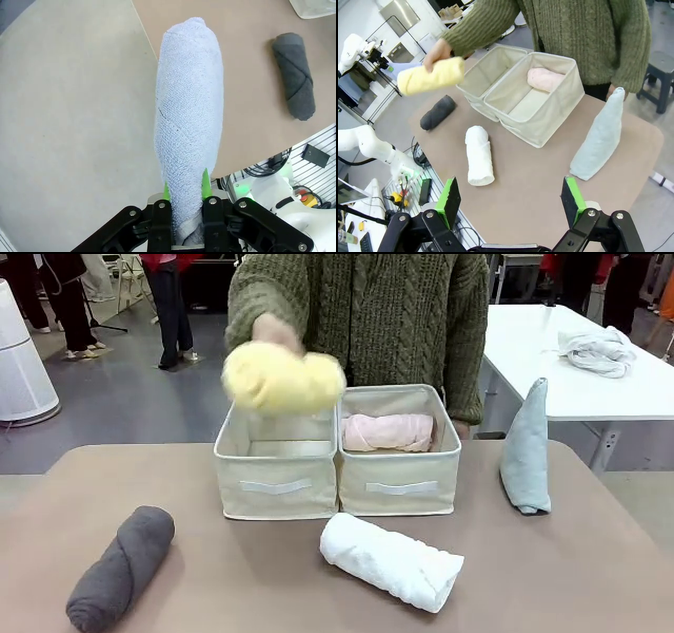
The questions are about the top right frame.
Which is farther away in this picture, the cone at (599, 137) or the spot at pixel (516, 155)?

The spot at pixel (516, 155) is more distant.

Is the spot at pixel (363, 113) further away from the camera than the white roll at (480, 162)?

yes

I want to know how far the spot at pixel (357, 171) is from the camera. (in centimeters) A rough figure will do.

Looks like 316 cm.

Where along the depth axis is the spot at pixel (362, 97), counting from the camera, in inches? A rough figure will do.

I'd say 136 in.

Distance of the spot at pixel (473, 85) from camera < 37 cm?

no

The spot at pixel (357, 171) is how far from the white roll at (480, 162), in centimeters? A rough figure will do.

They're about 414 cm apart.

